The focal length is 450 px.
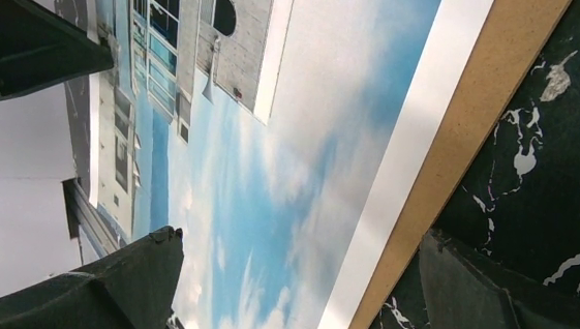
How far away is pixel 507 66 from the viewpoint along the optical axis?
113 millimetres

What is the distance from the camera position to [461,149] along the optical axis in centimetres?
12.9

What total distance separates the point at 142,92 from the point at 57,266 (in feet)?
1.340

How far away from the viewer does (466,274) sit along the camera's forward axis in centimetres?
9.9

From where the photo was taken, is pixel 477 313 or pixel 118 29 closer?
pixel 477 313

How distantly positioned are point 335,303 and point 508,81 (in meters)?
0.120

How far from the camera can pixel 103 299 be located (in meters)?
0.096

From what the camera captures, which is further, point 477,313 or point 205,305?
point 205,305

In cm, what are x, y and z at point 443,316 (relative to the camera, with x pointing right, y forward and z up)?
(4.2, 11.8, -4.1)

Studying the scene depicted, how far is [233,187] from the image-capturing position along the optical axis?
0.239 metres

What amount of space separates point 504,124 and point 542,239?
3.3 centimetres

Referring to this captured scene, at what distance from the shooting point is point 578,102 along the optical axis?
0.342 ft

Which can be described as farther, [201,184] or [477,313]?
[201,184]

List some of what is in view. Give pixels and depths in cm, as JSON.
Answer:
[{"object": "brown backing board", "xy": [502, 46], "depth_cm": 11.3}]

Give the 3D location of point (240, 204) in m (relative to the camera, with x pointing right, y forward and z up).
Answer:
(-0.026, 0.238, -0.021)

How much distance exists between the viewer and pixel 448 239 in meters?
0.127

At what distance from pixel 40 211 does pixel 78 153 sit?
0.363 ft

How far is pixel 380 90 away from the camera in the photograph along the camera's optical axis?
0.147m
